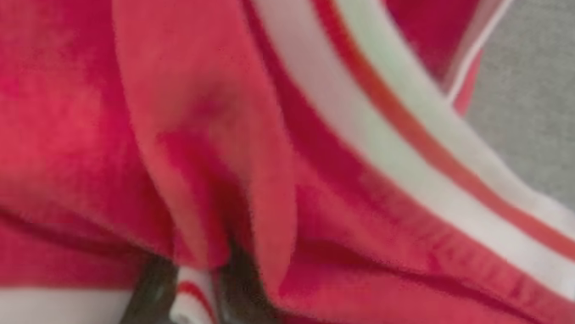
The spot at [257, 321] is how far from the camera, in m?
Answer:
0.076 m
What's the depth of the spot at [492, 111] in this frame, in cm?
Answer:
10.1 cm
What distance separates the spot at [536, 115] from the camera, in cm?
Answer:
10.2 cm
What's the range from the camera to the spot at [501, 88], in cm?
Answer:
10.2 cm
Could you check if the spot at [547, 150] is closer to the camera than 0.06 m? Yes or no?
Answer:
no
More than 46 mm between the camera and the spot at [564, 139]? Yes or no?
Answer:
yes
